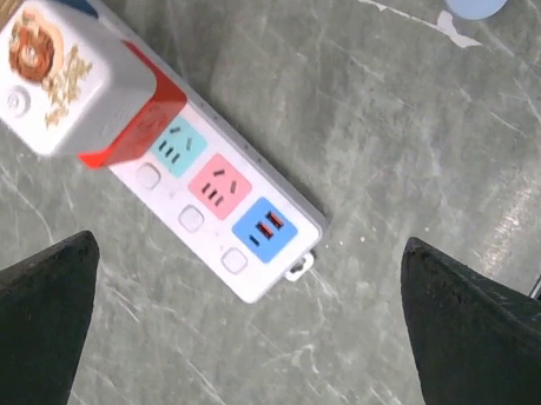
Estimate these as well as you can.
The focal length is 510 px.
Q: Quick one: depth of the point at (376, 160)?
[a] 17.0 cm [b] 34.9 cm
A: b
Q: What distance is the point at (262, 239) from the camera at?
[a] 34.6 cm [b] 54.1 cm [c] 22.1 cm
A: a
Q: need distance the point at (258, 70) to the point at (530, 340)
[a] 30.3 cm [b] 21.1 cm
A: a
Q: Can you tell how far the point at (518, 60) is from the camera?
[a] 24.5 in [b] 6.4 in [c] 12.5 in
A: c
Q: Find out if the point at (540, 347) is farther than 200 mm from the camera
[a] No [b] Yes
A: a
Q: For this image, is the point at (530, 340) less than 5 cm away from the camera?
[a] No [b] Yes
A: a
